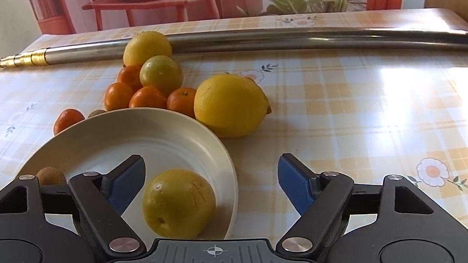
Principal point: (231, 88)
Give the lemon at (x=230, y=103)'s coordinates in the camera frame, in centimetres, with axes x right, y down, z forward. (1.4, 1.0, 23.1)
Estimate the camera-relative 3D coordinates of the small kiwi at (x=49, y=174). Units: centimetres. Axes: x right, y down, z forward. (-13.9, 7.2, 21.7)
